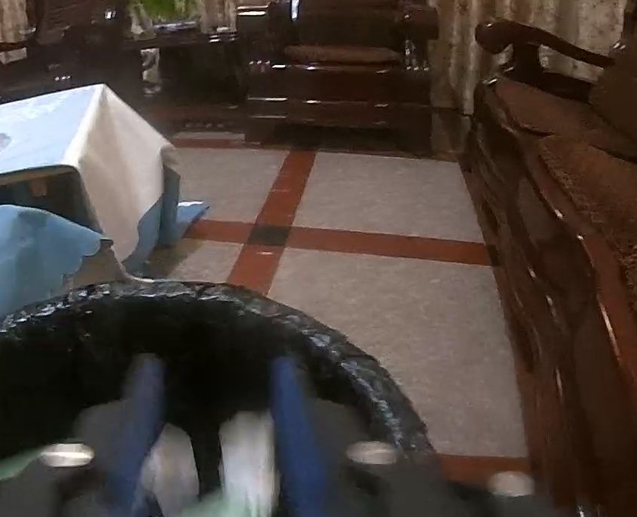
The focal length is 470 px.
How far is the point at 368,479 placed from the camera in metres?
0.077

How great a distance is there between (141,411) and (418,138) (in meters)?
1.912

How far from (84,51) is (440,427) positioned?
7.341 feet

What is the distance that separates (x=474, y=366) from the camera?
95.9cm

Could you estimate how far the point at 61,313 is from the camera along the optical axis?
287 mm

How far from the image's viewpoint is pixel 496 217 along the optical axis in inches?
48.46

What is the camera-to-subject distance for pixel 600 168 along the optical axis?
89.5 centimetres

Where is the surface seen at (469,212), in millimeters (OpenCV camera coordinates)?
(515, -148, 1513)

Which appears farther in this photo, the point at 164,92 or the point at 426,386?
the point at 164,92

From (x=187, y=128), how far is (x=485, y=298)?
1.655m

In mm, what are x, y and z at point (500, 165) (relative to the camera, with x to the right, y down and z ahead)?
(532, -255, 1250)

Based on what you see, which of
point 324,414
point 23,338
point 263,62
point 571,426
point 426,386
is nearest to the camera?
point 324,414

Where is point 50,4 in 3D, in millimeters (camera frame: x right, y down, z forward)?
(-1558, -1578, 2196)

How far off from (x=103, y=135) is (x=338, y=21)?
5.535ft

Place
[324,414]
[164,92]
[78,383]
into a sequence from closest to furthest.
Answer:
[324,414]
[78,383]
[164,92]

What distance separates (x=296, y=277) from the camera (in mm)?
1210

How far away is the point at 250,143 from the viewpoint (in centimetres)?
200.3

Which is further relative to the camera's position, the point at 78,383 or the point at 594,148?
the point at 594,148

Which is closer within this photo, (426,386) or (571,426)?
(571,426)

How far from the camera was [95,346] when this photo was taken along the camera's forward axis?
0.301 metres

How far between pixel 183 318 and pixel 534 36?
64.08 inches

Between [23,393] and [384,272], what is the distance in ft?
3.376

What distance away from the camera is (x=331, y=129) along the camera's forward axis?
6.663ft
